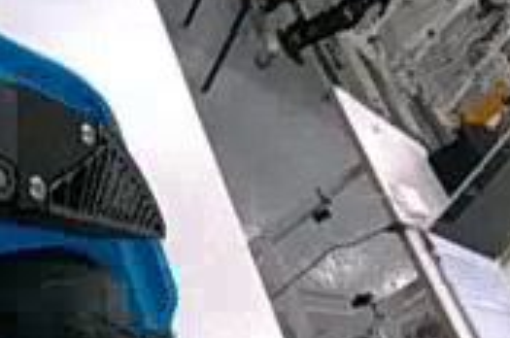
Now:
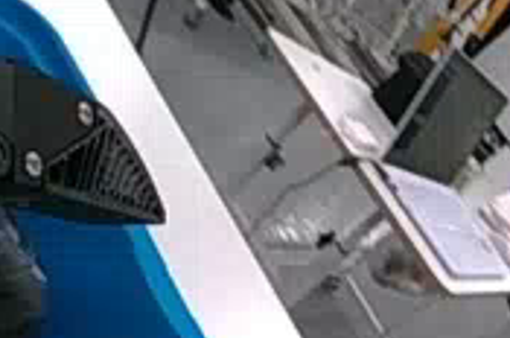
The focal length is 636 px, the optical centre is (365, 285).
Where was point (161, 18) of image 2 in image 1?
[234, 57]
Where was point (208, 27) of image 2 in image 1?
[277, 69]
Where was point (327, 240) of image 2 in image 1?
[363, 301]
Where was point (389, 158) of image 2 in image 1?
[436, 228]
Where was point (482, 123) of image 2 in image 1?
out of view
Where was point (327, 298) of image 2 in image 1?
out of view
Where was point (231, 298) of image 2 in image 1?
out of view
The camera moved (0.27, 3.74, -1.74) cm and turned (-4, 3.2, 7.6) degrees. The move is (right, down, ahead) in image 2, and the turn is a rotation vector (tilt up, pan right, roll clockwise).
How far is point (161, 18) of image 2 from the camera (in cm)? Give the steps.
In image 1: (234, 57)
Lens distortion: small
Without the rotation = (234, 57) rotated by (4, -3.2, -7.6) degrees = (159, 25)
Disparity in y = 25 - 18 = 7 px, too small to triangulate
Depth: about 271.2 cm
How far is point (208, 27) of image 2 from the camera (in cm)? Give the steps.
In image 1: (277, 69)
Lens distortion: small
Without the rotation = (277, 69) rotated by (4, -3.2, -7.6) degrees = (206, 32)
Disparity in y = 32 - 27 = 5 px, too small to triangulate
Depth: about 307.4 cm
